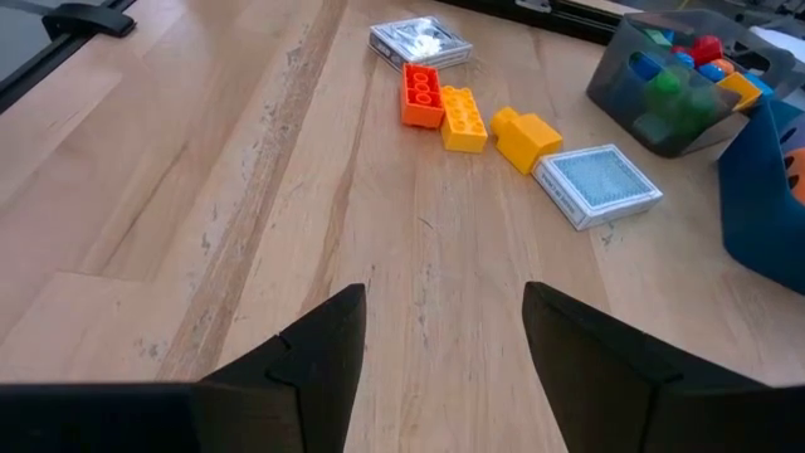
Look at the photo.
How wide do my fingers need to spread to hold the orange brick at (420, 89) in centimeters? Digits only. 3.5
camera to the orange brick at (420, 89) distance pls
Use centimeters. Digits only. 34.9
